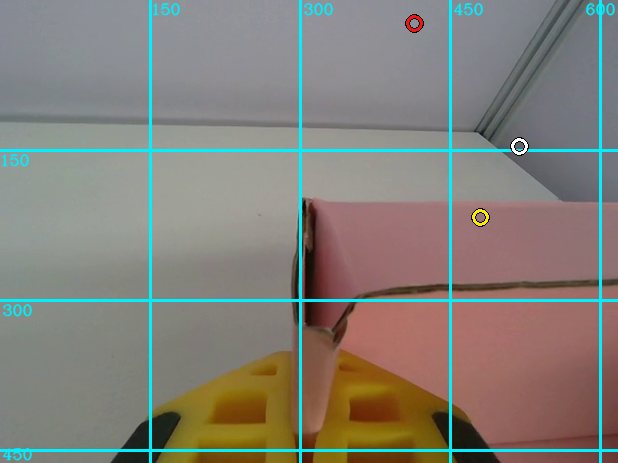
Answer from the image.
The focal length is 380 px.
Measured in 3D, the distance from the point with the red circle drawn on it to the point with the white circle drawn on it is 13.9 in.
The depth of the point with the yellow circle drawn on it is 3.4 in.
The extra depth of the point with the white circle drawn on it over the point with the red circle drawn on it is 7.5 in.
